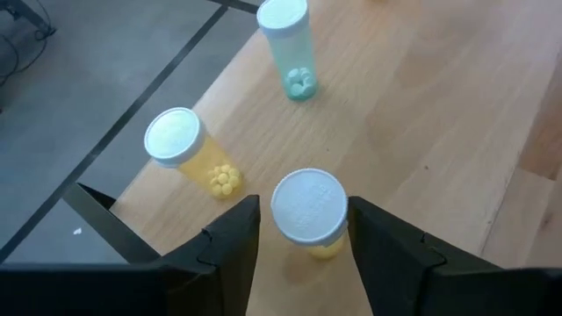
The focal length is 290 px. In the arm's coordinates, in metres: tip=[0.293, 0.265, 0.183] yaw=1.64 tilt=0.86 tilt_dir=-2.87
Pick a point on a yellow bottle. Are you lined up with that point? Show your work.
Yellow bottle: at (308, 211)
Spot straight below the gripper: (309, 209)
Gap right in the picture ≈ 0.002 m
Gap up in the picture ≈ -0.005 m
Picture right, in the arm's axes = (cos(yaw), sin(yaw)) = (cos(1.64), sin(1.64)) = (-0.069, 0.998)
Picture up, in the arm's axes = (-sin(yaw), cos(yaw)) = (-0.998, -0.069)
Move = gap right · picture right + gap up · picture up = 0.002 · (-0.069, 0.998) + (-0.005) · (-0.998, -0.069) = (0.005, 0.002) m
Goal = tip + move = (0.293, 0.265) + (0.005, 0.002) = (0.298, 0.267) m
Length of the move = √(0.005² + 0.002²) = 0.005 m
Lined up (within 0.02 m)? 0.005 < 0.02, so yes
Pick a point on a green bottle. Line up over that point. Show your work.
Green bottle: at (289, 48)
Spot straight below the gripper: (309, 209)
Gap right in the picture ≈ -0.008 m
Gap up in the picture ≈ 0.092 m
Picture right, in the arm's axes = (cos(yaw), sin(yaw)) = (cos(1.64), sin(1.64)) = (-0.069, 0.998)
Picture up, in the arm's axes = (-sin(yaw), cos(yaw)) = (-0.998, -0.069)
Move = gap right · picture right + gap up · picture up = -0.008 · (-0.069, 0.998) + 0.092 · (-0.998, -0.069) = (-0.091, -0.014) m
Goal = tip + move = (0.293, 0.265) + (-0.091, -0.014) = (0.202, 0.251) m
Length of the move = √((-0.091)² + (-0.014)²) = 0.092 m
Lined up to begin with (within 0.02 m)? 0.092 ≥ 0.02, so no
